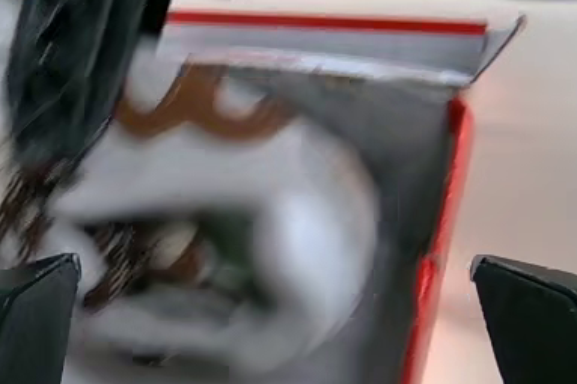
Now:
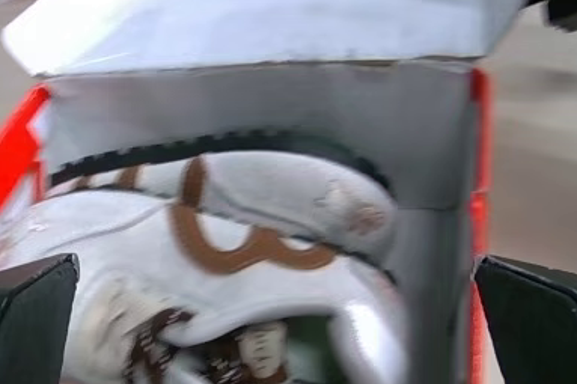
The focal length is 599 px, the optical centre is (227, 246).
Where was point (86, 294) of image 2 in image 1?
out of view
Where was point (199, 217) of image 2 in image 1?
moved
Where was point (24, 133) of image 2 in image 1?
out of view
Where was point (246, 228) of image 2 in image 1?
moved
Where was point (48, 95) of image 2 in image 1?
out of view
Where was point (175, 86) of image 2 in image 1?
hidden
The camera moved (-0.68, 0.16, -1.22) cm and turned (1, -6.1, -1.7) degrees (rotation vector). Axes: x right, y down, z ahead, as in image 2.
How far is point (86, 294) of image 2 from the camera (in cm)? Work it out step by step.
In image 1: out of view, so can't triangulate
Estimated depth ≈ 19.2 cm
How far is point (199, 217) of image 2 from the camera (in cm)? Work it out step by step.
In image 1: it moved, so can't triangulate
Estimated depth ≈ 20.1 cm
